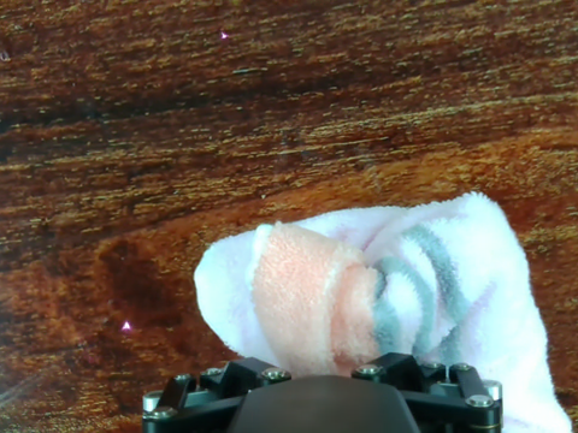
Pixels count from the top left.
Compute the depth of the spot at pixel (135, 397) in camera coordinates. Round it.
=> 30cm
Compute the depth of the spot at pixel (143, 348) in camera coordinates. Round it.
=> 30cm
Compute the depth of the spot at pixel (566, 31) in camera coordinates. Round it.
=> 25cm
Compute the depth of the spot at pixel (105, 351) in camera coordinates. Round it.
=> 30cm
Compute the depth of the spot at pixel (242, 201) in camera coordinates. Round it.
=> 28cm
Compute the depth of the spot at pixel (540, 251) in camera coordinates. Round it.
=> 27cm
